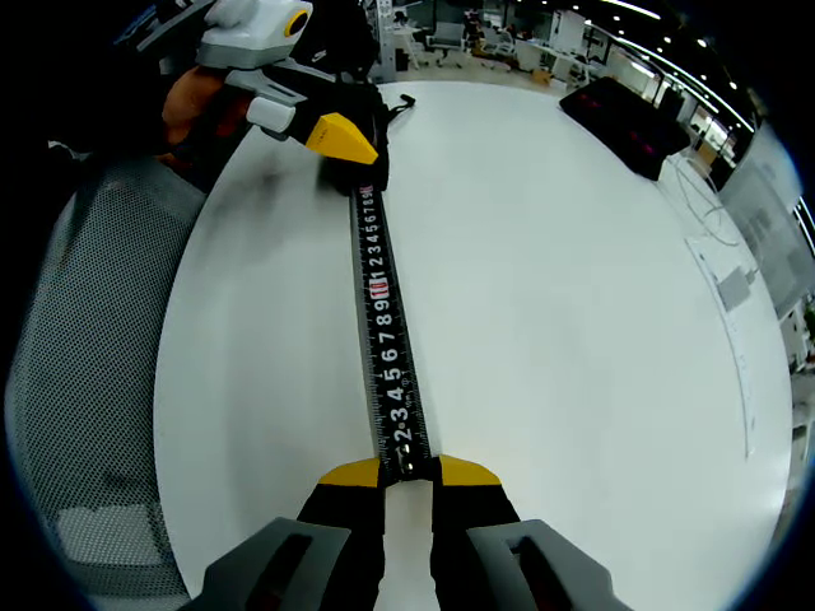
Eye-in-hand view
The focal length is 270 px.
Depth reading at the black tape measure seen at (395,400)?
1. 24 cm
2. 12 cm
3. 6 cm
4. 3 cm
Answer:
2
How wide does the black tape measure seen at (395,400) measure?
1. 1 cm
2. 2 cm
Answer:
2
